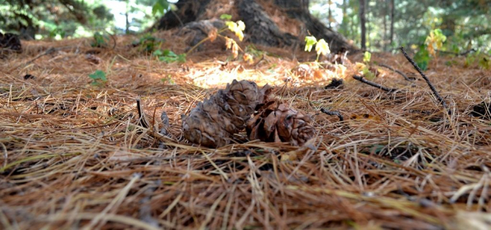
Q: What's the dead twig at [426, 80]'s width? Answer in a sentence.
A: The width of the dead twig at [426, 80] is 7 millimeters.
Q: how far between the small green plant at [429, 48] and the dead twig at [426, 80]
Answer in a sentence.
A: The small green plant at [429, 48] and the dead twig at [426, 80] sit about 675 millimeters from each other.
